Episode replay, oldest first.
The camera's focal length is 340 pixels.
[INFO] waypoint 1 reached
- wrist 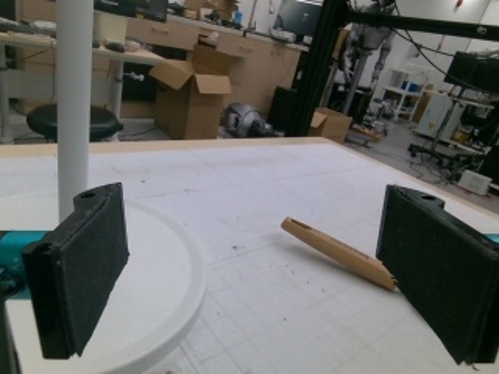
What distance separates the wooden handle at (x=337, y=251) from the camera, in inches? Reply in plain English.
13.2 in from the camera.

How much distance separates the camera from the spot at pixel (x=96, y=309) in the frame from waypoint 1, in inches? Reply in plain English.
The camera is 2.9 in from the spot at pixel (x=96, y=309) in the frame from waypoint 1.

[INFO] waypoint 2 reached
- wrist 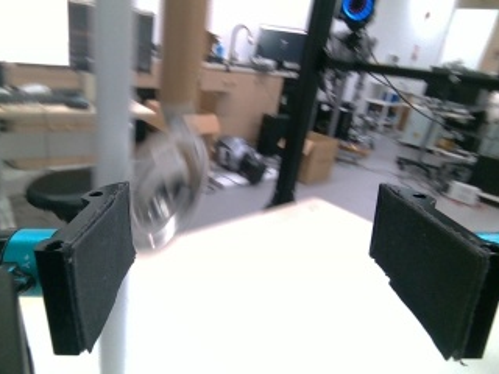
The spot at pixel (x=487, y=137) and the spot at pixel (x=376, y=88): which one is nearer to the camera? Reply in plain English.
the spot at pixel (x=487, y=137)

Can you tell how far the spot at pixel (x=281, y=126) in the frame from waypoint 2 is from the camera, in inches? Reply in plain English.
About 130.8 in from the camera.

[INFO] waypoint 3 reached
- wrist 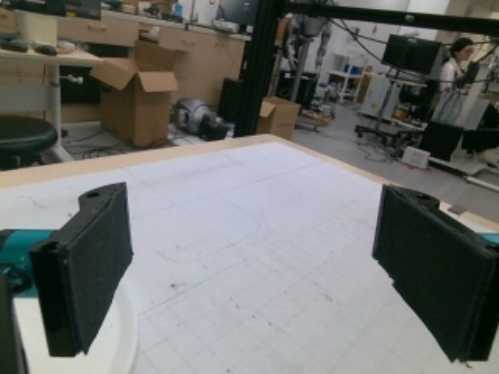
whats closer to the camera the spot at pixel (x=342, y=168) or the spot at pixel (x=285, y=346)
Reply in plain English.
The spot at pixel (x=285, y=346) is nearer the lens.

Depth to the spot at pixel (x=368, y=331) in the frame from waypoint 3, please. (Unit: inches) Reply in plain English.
The camera is 11.9 in from the spot at pixel (x=368, y=331) in the frame from waypoint 3.

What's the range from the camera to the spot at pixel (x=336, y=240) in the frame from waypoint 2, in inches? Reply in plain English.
It's 28.0 in away.

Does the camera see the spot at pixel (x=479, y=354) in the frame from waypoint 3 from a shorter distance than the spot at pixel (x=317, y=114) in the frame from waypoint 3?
Yes.

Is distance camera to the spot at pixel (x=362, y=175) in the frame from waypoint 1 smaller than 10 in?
No.

